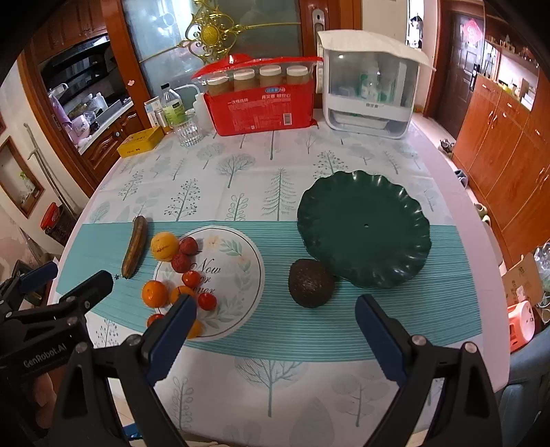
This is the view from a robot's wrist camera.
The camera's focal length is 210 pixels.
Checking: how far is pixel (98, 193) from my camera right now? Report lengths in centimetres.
That's 51.3 cm.

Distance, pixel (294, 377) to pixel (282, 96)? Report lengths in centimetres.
Somewhere around 58.1 cm.

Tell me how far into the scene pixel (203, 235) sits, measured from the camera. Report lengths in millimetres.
The depth is 369 mm.

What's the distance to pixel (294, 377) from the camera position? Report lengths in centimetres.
I'd estimate 23.0 cm.

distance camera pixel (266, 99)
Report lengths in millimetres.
About 455 mm.

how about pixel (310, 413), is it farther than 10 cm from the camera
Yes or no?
yes

